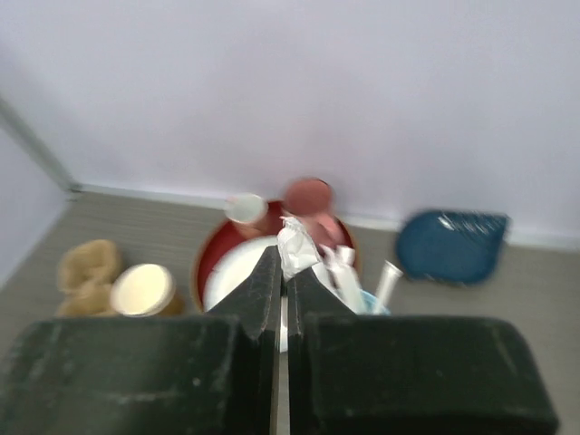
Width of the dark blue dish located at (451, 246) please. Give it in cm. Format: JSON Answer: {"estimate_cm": 16.3}
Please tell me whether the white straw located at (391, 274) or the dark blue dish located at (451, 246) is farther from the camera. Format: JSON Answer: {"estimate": "dark blue dish"}
